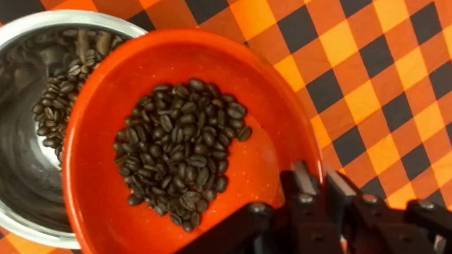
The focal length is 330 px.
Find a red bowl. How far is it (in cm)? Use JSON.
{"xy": [128, 237], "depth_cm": 21.3}
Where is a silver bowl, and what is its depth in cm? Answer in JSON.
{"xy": [10, 171], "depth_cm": 29.7}
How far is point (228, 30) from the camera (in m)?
0.359
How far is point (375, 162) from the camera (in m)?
0.445
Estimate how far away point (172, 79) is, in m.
0.216
